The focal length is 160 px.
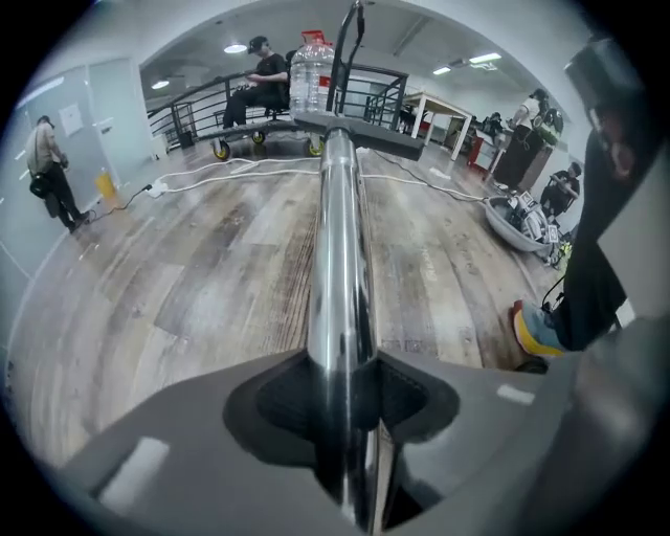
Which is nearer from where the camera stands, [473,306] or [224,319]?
[224,319]

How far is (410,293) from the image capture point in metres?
0.280

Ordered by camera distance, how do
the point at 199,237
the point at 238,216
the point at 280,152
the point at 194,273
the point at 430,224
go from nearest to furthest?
the point at 194,273 → the point at 199,237 → the point at 238,216 → the point at 430,224 → the point at 280,152

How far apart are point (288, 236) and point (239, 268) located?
4.96 inches

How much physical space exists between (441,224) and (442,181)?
596mm

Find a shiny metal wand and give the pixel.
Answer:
(337, 241)

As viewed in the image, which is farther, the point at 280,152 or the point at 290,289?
the point at 280,152

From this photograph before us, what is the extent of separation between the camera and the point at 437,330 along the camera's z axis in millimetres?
239

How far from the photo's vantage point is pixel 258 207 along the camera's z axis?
40.9 cm

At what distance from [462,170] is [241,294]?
219.0cm

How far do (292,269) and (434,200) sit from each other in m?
0.621

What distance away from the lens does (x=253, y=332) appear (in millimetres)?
217

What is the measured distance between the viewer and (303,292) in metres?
0.264

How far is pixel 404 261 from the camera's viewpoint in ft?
1.074

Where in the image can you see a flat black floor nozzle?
(356, 129)

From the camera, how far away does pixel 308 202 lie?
436mm

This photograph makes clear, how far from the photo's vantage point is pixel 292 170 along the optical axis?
60.4cm

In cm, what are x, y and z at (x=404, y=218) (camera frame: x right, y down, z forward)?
(19.7, -15.4, 43.7)

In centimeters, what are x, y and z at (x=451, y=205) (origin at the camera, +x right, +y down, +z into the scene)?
(48.1, -27.4, 56.2)
